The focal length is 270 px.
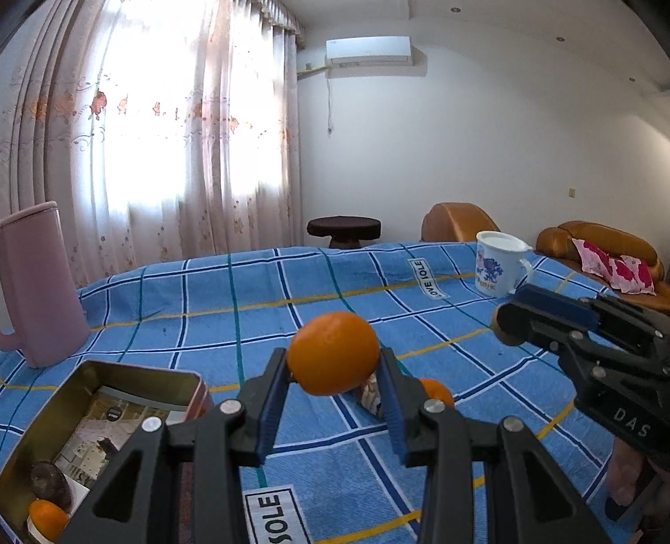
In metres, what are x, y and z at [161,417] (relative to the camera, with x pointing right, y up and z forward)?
(-0.151, -0.125, 0.175)

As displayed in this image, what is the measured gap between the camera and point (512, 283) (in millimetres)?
400

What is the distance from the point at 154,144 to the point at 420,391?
136.2 cm

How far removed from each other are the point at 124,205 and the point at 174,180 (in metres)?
0.329

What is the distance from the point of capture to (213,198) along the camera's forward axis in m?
1.386

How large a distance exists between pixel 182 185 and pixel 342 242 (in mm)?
1299

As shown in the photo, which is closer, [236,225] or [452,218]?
[452,218]

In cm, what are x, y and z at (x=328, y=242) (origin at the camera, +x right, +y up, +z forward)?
(-6.2, 27.0, 245.3)

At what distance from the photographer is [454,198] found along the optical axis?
2307 millimetres

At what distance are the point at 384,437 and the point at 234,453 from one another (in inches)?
5.97

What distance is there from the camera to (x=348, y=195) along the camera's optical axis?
99.18 inches

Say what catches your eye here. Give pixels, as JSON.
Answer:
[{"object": "open metal tin", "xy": [96, 409]}, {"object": "dark fruit", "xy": [49, 488]}]

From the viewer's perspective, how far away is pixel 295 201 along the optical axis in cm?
240.7

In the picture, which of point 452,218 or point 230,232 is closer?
point 452,218

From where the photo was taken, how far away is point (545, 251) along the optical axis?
202.4cm

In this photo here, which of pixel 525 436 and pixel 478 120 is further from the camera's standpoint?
pixel 478 120

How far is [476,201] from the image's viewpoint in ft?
7.433

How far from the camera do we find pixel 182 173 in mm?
1162
